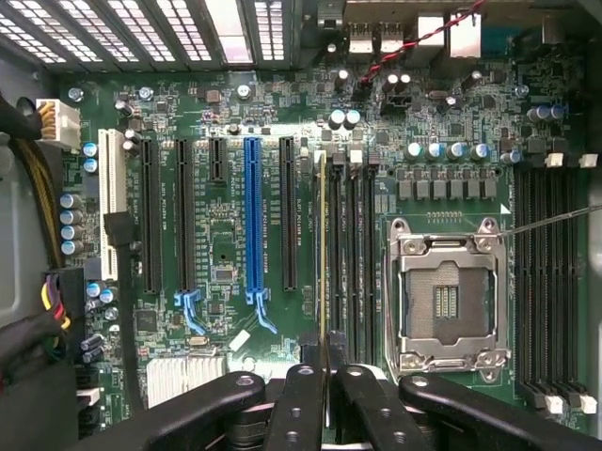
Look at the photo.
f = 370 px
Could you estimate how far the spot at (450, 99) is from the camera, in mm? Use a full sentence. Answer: Seen from the camera, the spot at (450, 99) lies at a depth of 215mm.
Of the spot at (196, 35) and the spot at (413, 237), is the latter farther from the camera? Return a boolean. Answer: True
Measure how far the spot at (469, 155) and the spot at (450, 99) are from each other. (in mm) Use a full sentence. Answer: In the real scene, the spot at (469, 155) and the spot at (450, 99) are separated by 37mm, point to point.
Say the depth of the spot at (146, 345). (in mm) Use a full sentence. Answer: The z-distance from the camera to the spot at (146, 345) is 223mm.
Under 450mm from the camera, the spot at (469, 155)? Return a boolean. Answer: True
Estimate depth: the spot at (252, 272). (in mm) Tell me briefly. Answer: The depth of the spot at (252, 272) is 215mm.
